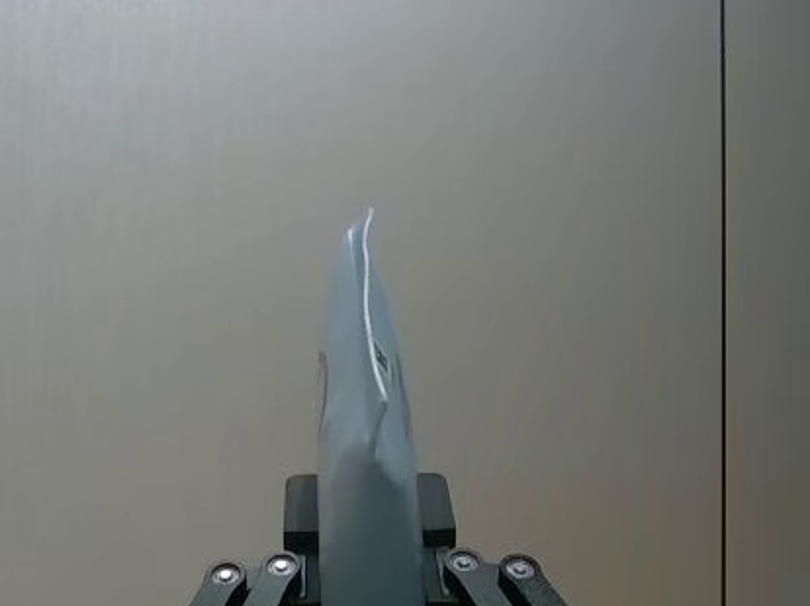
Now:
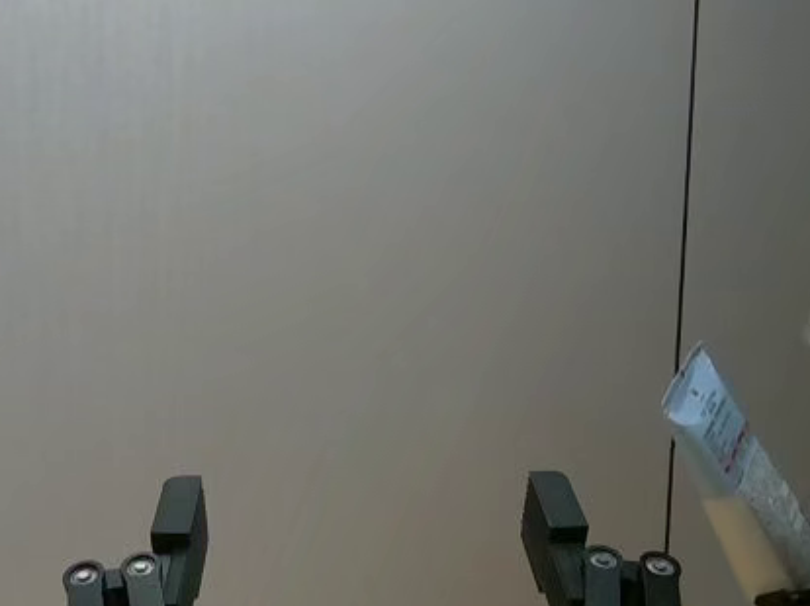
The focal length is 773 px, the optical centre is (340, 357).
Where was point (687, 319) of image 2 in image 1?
[731, 376]
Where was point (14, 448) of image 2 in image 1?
[66, 542]
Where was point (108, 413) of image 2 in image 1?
[157, 503]
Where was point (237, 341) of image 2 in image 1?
[282, 423]
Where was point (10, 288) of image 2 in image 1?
[59, 384]
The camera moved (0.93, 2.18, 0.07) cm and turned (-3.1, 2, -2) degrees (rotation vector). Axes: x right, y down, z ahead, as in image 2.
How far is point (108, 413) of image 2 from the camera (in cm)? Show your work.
Match in image 1: (157, 503)
Lens distortion: small
Corrected for the turn = (157, 503) rotated by (3.1, -2, 2) degrees = (126, 454)
Parallax in y = 454 - 413 = 41 px
Pixels from centre = 454 - 357 = 97 px
Depth = (focal length * move down - pixels from centre * move ahead) / parallax = (773 * 2.18 - 97 * 0.07) / 41 = (1685.14 - 6.79) / 41 = 1678.35 / 41 = 40.9 cm
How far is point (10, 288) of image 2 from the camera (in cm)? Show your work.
Match in image 1: (59, 384)
Lens distortion: small
Corrected for the turn = (59, 384) rotated by (3.1, -2, 2) degrees = (28, 332)
Parallax in y = 332 - 288 = 44 px
Pixels from centre = 332 - 357 = -25 px
Depth = (focal length * move down - pixels from centre * move ahead) / parallax = (773 * 2.18 - (-25) * 0.07) / 44 = (1685.14 - (-1.75)) / 44 = 1686.89 / 44 = 38.3 cm
